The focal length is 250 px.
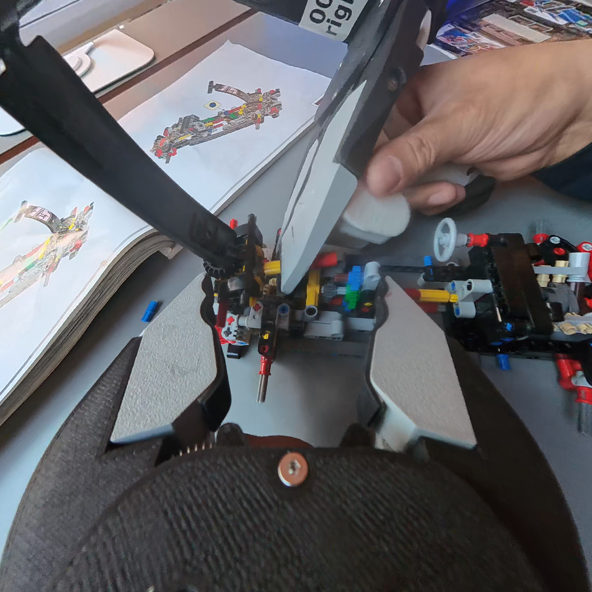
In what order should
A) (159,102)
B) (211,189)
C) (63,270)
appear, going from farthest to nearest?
(159,102) > (211,189) > (63,270)

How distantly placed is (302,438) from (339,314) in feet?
0.244

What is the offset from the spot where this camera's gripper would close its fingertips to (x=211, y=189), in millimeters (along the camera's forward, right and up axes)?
(72, -76, 81)

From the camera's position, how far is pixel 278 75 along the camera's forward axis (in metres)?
0.295

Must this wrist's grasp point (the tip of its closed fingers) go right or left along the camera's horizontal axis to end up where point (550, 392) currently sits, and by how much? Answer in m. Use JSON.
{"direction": "right", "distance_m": 0.145}

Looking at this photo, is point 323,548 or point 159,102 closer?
point 323,548

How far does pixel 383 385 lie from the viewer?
0.230ft

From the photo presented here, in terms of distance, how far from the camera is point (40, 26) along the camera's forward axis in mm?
228

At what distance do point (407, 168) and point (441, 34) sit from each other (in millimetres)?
342

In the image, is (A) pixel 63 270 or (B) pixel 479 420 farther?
(A) pixel 63 270

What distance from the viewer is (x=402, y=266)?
16.5 centimetres

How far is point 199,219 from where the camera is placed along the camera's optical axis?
0.108 meters

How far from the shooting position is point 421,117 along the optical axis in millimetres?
146

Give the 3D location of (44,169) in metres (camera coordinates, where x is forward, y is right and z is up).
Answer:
(0.231, -0.234, 0.118)

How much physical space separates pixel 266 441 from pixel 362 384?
2.57 inches

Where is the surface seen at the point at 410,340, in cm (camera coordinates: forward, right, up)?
(8.6, 3.9, -1.5)

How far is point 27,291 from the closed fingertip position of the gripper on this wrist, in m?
0.190

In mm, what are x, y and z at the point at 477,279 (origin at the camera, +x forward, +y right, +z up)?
(128, 94, 9)

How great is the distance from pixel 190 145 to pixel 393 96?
0.727 feet

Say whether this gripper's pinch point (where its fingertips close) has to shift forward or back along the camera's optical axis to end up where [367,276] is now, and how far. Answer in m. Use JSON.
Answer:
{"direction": "back", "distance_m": 0.028}

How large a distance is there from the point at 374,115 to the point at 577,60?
0.110 meters

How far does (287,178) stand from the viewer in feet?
0.749

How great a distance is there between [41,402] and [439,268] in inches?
10.52

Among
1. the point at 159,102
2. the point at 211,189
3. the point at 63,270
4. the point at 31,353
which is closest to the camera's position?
the point at 31,353

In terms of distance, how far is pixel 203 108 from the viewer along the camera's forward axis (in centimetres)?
28.0

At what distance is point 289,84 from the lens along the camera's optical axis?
286 millimetres

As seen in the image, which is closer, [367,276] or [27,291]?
[367,276]
